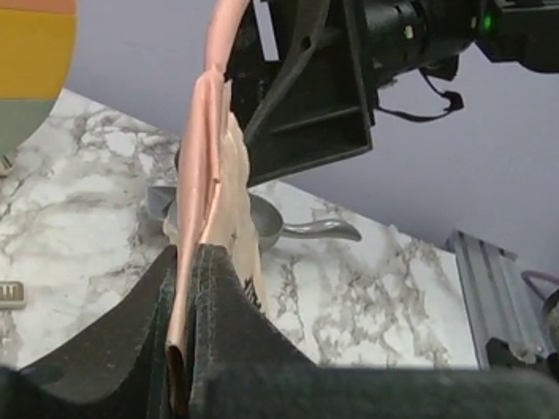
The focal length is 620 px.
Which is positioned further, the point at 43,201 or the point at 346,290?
the point at 346,290

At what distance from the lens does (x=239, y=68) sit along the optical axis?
1.206ft

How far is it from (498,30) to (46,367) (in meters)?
0.351

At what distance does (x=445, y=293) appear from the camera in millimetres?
727

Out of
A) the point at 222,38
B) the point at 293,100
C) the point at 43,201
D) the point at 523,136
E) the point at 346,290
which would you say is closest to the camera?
the point at 222,38

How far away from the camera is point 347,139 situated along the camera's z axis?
33.2 centimetres

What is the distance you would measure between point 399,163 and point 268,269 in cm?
27.2

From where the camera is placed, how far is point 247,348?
8.5cm

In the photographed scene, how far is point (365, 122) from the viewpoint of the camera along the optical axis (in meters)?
0.328

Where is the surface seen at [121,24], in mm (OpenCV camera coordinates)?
(-201, -235, 763)

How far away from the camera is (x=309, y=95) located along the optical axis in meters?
0.319

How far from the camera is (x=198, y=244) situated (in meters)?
0.141

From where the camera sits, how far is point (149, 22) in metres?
0.758

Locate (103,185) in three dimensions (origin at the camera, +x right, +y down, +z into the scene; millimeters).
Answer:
(-183, -25, 631)

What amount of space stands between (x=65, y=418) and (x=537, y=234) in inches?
34.09

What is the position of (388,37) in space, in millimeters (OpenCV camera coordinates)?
(62, -99, 358)

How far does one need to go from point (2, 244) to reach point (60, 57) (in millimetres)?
168

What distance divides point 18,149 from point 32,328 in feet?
0.805

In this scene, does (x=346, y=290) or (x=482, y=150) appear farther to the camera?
(x=482, y=150)

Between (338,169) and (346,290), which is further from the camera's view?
(338,169)

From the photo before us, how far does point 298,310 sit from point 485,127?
352 millimetres

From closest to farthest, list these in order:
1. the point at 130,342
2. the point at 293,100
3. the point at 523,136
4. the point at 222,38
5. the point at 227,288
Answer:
the point at 130,342 < the point at 227,288 < the point at 222,38 < the point at 293,100 < the point at 523,136

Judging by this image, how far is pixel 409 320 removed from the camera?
0.655 m
